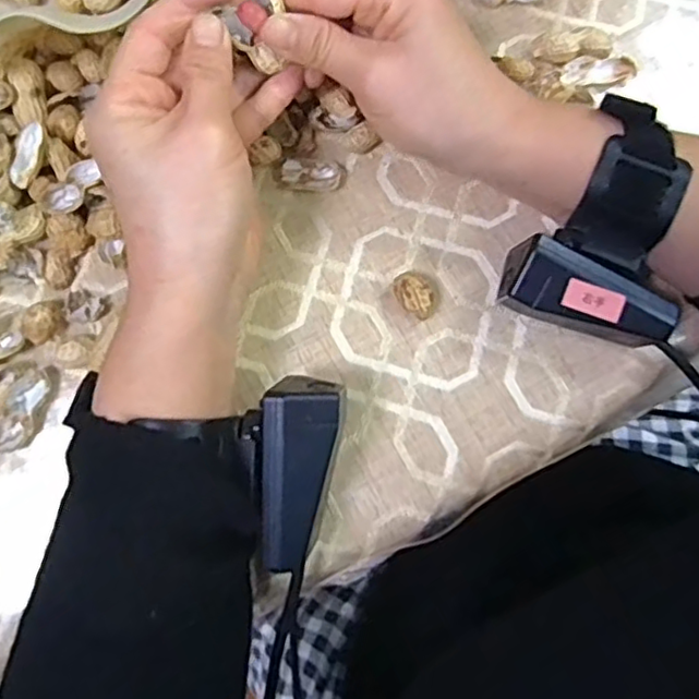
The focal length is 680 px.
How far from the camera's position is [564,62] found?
1.062 feet

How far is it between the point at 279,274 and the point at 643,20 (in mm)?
234

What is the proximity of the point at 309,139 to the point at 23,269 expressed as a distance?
0.493 ft

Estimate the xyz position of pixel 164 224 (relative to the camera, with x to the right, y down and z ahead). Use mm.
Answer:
(-69, -48, 250)

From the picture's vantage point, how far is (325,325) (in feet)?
1.077

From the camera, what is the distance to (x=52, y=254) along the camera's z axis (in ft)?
1.062

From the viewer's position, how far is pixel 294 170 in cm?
32.7

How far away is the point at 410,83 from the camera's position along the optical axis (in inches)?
10.09

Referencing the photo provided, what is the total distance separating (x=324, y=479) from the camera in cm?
28.4

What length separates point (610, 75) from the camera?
12.79 inches

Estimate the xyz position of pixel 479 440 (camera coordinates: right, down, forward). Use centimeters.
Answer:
(5.9, 3.6, 32.4)

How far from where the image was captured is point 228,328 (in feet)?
0.918

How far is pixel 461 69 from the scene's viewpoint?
0.847ft

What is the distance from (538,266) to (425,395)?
3.17 inches

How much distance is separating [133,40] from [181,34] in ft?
0.064

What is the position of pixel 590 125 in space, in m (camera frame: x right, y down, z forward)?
(0.099, -0.092, 0.266)

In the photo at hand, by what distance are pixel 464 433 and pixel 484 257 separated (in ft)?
0.268

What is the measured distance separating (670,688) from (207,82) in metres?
0.394
